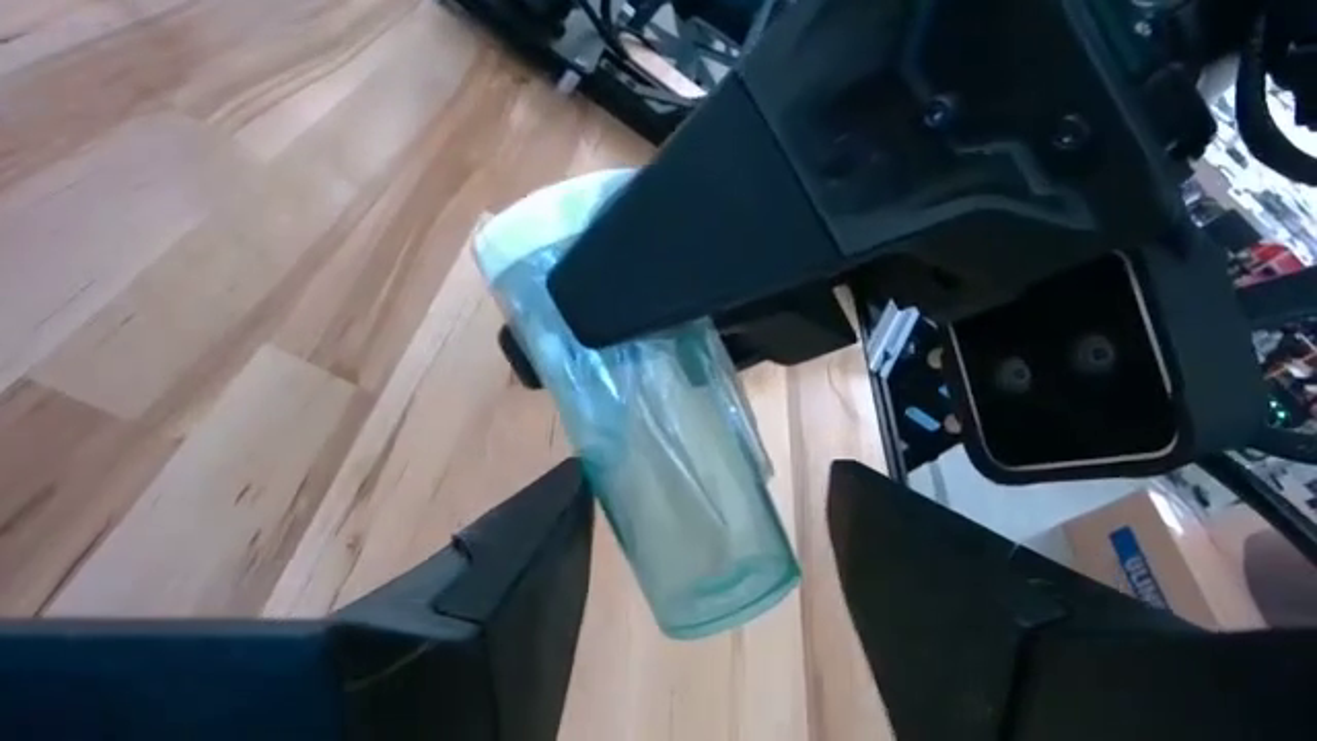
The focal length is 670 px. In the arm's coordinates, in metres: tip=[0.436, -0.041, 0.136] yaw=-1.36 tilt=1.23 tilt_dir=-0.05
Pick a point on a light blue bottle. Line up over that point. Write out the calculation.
Light blue bottle: pixel (647, 392)
Where the gripper would land: (404, 739)
Offset right in the picture ≈ -0.019 m (measured in the arm's xy plane; from this camera angle, the point appears right of the landing spot)
Offset up in the picture ≈ 0.008 m
Picture right, in the arm's axes = (cos(yaw), sin(yaw)) = (cos(-1.36), sin(-1.36)) = (0.209, -0.978)
Picture up, in the arm's axes = (-sin(yaw), cos(yaw)) = (0.978, 0.209)
Move = offset right × picture right + offset up × picture up = -0.019 × (0.209, -0.978) + 0.008 × (0.978, 0.209) = (0.004, 0.020) m
Goal = tip + move = (0.436, -0.041) + (0.004, 0.020) = (0.440, -0.021) m
Length of the move = √(0.004² + 0.020²) = 0.02040 m
Already lined up (within 0.02 m)? 0.02040 ≥ 0.02, so no
